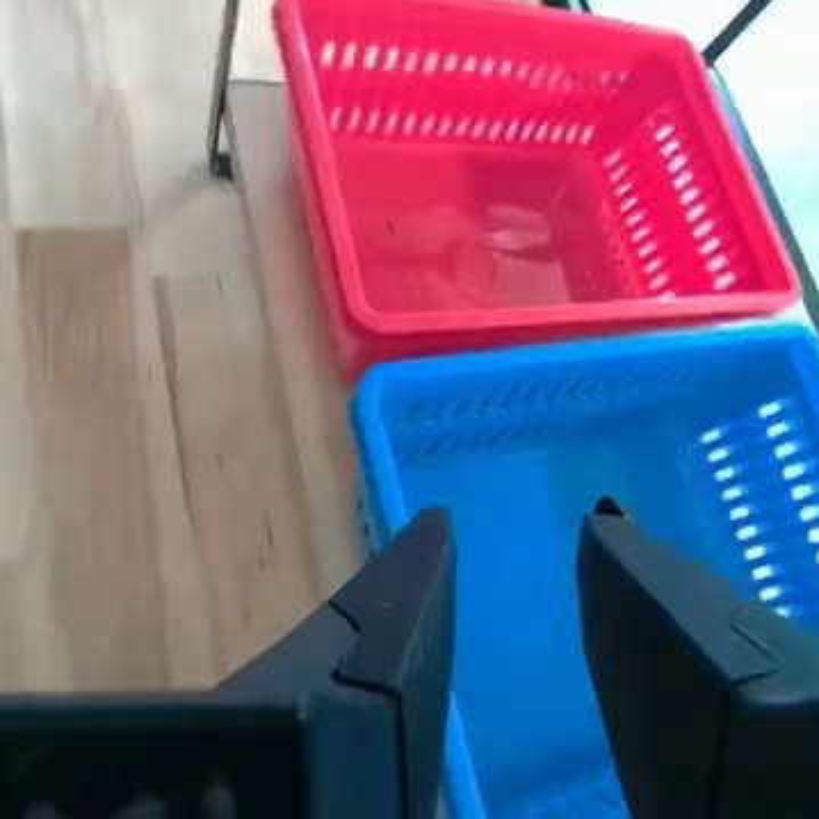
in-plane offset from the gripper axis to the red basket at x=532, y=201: right 2 cm, then up 3 cm
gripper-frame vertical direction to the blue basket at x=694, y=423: down
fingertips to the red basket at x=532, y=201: 21 cm
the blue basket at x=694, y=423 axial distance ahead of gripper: 17 cm
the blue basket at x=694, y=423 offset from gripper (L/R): right 8 cm
